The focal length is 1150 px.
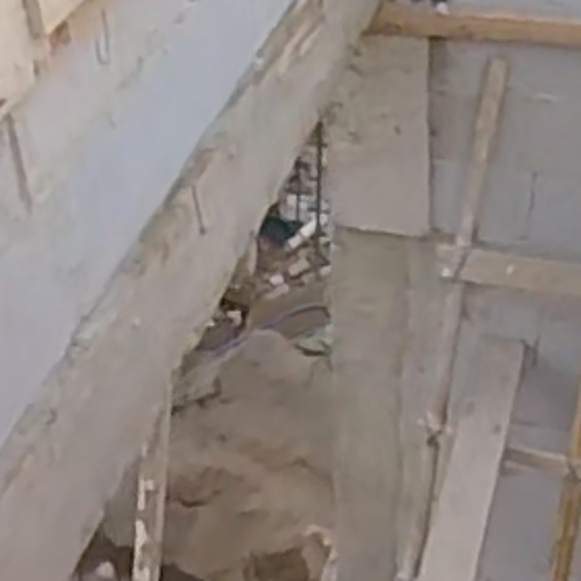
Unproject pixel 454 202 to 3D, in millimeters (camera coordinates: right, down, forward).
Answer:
(347, -186, 2452)

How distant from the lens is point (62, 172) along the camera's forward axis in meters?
1.123

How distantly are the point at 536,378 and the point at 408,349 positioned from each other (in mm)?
301

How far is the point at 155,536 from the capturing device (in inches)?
70.15

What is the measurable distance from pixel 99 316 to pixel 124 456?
0.196m

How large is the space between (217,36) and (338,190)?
1.103 metres

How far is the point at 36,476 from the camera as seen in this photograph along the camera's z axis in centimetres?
111.9

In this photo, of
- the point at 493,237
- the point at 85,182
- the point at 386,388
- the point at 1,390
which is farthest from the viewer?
the point at 386,388

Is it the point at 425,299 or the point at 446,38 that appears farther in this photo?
the point at 425,299

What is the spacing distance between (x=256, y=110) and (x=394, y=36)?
73.6 centimetres

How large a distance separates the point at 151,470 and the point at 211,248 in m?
0.441

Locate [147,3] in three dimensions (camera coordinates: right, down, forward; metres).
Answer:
(-0.154, -0.310, 1.235)

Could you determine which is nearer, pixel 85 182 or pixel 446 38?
pixel 85 182

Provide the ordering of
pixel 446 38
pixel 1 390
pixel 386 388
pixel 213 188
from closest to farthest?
pixel 1 390, pixel 213 188, pixel 446 38, pixel 386 388

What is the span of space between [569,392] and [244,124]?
131.2 centimetres

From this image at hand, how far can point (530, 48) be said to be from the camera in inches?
86.74

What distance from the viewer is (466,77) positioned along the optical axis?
89.25 inches

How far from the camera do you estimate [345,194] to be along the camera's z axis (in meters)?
2.532

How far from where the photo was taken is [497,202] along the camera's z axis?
2.426 m

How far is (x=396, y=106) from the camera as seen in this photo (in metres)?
2.359

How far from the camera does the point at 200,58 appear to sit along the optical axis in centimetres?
140.6

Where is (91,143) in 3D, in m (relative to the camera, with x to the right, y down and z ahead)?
(-0.204, -0.151, 1.179)

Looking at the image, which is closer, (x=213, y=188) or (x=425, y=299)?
(x=213, y=188)
